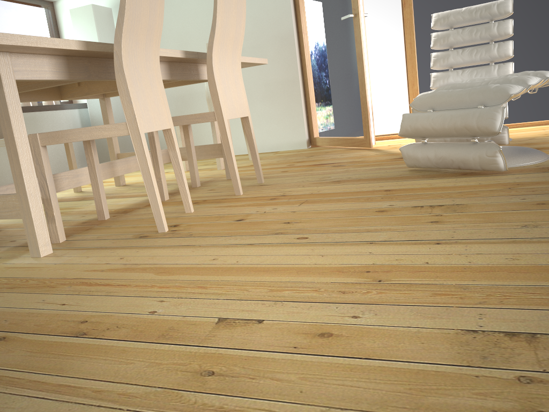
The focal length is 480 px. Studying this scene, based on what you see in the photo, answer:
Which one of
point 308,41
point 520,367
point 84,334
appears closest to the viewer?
point 520,367

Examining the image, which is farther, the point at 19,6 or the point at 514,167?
the point at 19,6

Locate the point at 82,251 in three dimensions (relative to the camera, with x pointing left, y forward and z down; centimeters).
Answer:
(69, 171, 22)

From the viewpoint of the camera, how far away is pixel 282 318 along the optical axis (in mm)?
976

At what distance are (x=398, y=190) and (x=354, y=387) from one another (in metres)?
1.45

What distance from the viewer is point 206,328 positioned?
0.98 m

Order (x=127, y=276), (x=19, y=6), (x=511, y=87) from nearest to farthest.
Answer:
1. (x=127, y=276)
2. (x=511, y=87)
3. (x=19, y=6)

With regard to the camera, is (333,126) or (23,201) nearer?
(23,201)

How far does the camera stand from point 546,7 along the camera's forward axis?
3.67 meters

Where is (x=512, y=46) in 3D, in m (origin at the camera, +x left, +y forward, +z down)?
(-1.68, 3.35, -1.02)

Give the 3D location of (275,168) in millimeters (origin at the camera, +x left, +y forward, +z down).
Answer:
(-9, 3291, -159)

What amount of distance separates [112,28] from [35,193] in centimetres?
340

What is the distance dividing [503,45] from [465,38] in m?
0.27

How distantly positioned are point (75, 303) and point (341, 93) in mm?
3096

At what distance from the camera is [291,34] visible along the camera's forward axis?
4.23 metres

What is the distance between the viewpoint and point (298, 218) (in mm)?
1805

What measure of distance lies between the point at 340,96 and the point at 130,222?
7.76 ft

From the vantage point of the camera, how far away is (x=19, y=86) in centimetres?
211

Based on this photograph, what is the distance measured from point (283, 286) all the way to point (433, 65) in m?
2.97

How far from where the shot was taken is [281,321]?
3.16ft

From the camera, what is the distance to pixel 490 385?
2.23 ft

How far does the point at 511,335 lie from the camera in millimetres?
803
